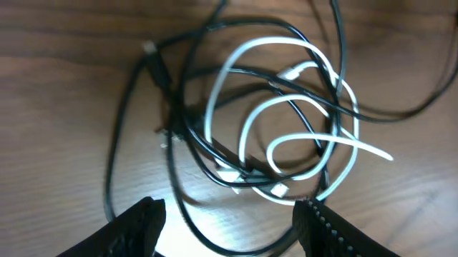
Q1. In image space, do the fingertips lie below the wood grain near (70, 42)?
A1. Yes.

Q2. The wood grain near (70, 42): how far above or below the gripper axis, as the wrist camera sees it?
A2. About 2.3 in up.

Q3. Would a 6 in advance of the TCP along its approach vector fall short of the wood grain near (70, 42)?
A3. No.

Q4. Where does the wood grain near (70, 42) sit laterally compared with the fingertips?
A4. That's 4.0 in to the left.

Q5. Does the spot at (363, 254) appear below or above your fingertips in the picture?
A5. In the picture, the spot at (363, 254) is below the fingertips.

